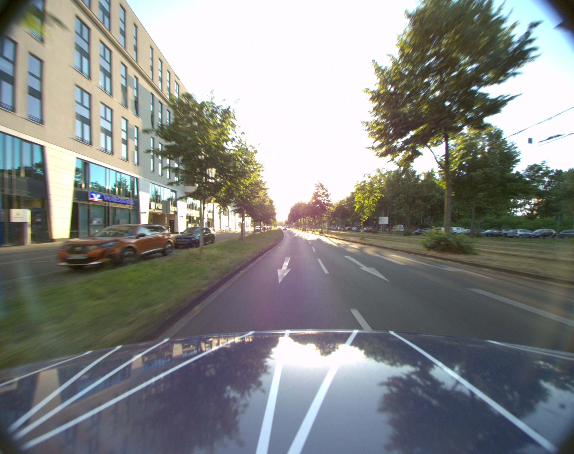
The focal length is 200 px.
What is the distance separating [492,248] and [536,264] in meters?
6.96

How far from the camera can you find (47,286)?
5.26 metres

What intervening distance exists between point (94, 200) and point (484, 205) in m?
46.1

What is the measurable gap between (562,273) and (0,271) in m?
18.3

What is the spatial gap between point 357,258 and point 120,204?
24.1m

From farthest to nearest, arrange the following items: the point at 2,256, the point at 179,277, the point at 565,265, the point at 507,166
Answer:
the point at 507,166 → the point at 2,256 → the point at 565,265 → the point at 179,277

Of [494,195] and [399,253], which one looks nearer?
[399,253]

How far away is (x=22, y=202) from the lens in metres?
13.1

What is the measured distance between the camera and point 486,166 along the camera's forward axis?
1854 centimetres

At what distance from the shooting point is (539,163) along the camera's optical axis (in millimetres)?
16717

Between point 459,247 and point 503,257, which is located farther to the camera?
point 503,257

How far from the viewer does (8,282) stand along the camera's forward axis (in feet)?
18.6

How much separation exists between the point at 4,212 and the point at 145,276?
1512 cm

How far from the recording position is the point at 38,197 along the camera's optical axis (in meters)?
14.0

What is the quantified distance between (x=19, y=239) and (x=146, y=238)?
11.9 m

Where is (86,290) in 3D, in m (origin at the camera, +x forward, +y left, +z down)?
(4.37, 4.38, 1.34)

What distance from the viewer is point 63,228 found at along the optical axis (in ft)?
50.9

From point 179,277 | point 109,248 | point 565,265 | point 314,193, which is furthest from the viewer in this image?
point 314,193

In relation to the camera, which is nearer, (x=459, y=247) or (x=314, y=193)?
(x=459, y=247)

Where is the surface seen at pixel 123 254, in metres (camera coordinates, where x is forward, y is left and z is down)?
(6.73, 5.48, 0.84)

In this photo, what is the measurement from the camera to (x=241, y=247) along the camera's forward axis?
14.4 meters

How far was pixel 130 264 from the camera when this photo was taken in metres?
6.90

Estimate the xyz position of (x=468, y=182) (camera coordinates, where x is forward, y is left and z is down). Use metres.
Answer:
(19.74, -17.65, -4.61)
